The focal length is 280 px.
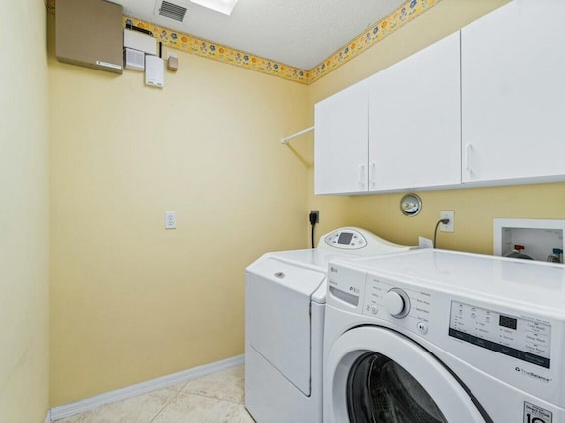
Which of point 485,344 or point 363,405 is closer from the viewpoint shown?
point 485,344

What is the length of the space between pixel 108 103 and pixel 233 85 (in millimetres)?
907

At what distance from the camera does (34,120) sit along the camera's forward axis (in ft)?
4.32

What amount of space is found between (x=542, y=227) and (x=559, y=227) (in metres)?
0.05

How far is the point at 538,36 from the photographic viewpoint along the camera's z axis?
960mm

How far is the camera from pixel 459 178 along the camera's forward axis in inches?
47.0

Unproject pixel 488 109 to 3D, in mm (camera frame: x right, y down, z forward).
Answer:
(774, -384, 1086)

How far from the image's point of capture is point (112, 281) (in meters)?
1.78

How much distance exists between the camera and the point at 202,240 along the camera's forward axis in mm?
2084

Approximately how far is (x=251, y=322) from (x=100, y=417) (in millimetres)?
1085

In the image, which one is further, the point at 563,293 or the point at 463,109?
the point at 463,109

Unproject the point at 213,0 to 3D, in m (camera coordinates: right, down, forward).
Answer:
(-0.42, -1.26, 1.66)

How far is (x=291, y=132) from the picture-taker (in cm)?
255

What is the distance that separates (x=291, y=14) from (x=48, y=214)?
194 centimetres

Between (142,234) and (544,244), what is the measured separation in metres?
2.16

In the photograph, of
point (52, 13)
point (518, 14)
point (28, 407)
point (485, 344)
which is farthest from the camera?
point (52, 13)

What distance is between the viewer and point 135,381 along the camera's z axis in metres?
1.84

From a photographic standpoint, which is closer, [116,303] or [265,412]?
[265,412]

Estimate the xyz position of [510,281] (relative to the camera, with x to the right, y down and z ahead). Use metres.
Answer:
(0.65, 0.20, 0.82)

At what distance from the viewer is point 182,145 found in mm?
2009

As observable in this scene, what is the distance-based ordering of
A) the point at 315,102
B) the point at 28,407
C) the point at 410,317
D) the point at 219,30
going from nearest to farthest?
1. the point at 410,317
2. the point at 28,407
3. the point at 219,30
4. the point at 315,102

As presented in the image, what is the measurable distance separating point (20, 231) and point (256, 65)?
1.97 meters

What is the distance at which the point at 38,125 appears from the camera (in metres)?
1.39
